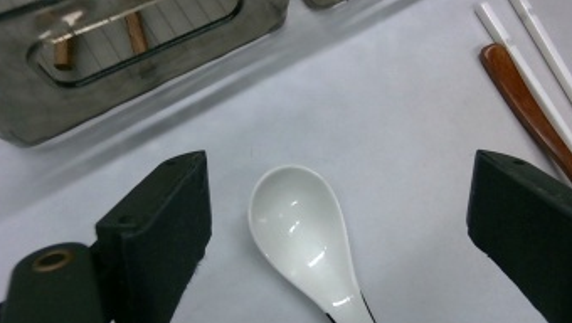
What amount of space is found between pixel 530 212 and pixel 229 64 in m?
0.162

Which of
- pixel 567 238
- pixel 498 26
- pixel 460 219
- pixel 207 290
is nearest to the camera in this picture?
pixel 567 238

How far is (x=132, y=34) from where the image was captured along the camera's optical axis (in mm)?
187

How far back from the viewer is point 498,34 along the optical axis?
0.221 m

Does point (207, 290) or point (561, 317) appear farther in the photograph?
point (207, 290)

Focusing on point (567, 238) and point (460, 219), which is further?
point (460, 219)

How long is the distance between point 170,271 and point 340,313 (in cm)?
10.6

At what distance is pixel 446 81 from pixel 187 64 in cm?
14.8

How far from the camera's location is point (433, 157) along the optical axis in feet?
0.647

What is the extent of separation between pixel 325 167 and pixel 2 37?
0.449ft

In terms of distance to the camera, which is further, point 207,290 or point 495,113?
point 495,113

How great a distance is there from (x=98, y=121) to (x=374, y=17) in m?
0.165

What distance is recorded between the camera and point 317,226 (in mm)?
175

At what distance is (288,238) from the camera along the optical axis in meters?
0.175

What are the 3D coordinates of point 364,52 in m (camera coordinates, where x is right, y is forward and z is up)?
(0.046, 0.210, 0.064)

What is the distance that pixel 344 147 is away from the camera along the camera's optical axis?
0.193 m

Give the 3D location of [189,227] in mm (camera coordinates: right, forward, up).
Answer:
(-22, 86, -15)

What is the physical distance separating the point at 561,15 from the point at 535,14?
0.070ft

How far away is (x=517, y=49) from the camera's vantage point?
8.68 inches

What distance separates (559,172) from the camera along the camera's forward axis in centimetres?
20.4

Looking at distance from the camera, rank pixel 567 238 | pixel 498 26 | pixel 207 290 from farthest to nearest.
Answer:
1. pixel 498 26
2. pixel 207 290
3. pixel 567 238

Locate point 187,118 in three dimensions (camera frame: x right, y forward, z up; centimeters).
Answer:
(-5.0, 18.8, 2.2)

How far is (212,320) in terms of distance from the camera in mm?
166
